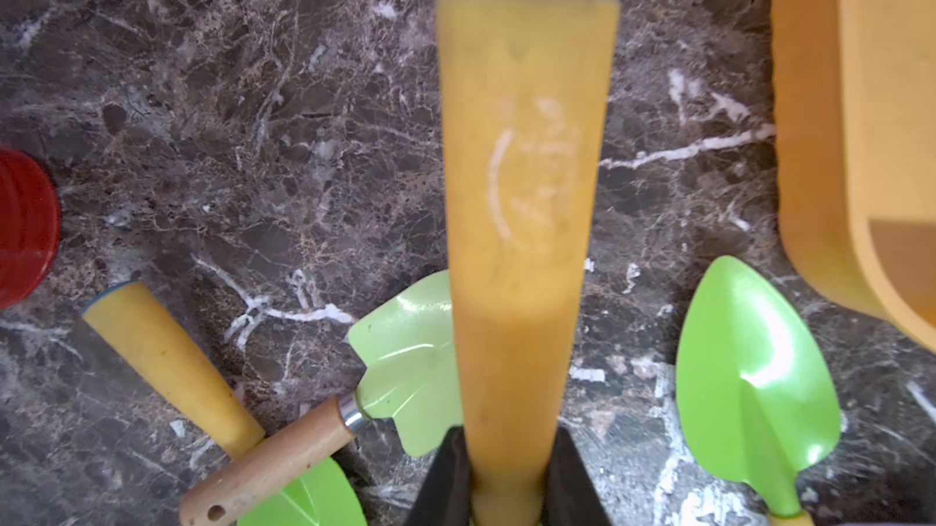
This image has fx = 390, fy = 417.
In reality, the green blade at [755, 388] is 0.084 meters wide.
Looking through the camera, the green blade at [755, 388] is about 0.191 meters away.
